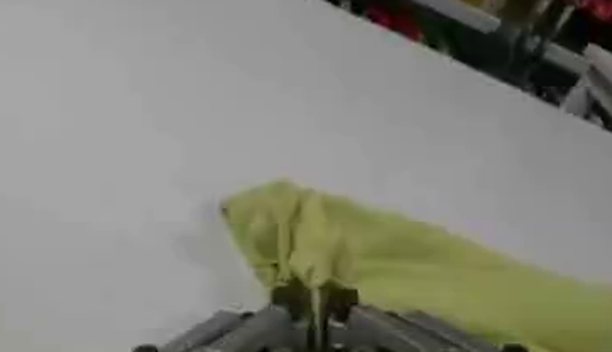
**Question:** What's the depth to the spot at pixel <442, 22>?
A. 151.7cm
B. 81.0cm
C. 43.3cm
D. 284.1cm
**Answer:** A. 151.7cm

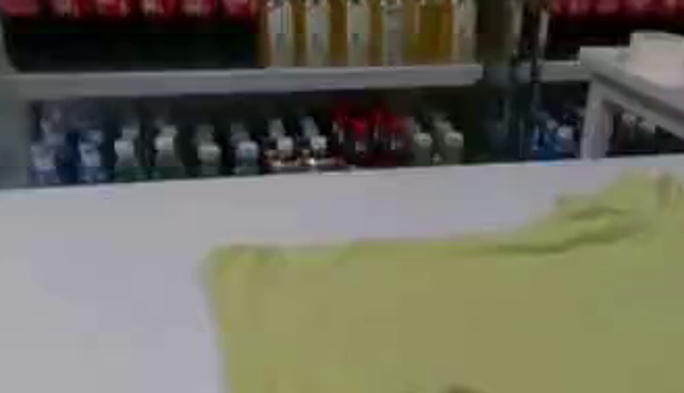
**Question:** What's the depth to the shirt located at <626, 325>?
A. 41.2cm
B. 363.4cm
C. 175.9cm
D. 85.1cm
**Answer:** A. 41.2cm

